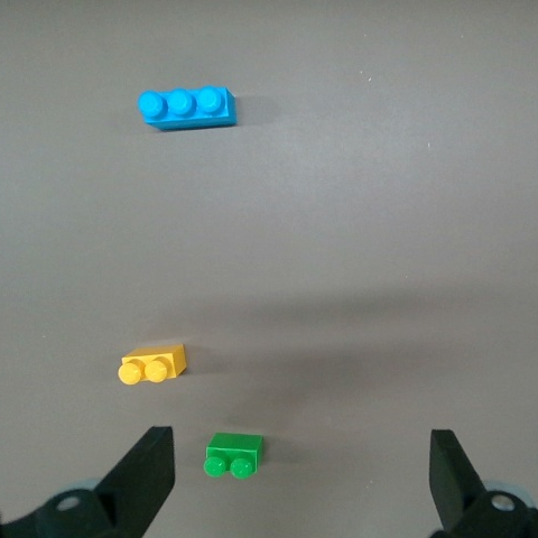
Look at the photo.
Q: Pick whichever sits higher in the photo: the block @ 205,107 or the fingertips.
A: The block @ 205,107.
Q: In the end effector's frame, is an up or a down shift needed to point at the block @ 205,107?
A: Up.
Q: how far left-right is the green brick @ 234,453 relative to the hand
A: 11 cm left.
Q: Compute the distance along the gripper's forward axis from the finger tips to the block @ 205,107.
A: 31 cm.
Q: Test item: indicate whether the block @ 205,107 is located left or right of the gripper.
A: Left.
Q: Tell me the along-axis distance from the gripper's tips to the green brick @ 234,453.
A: 35 cm.
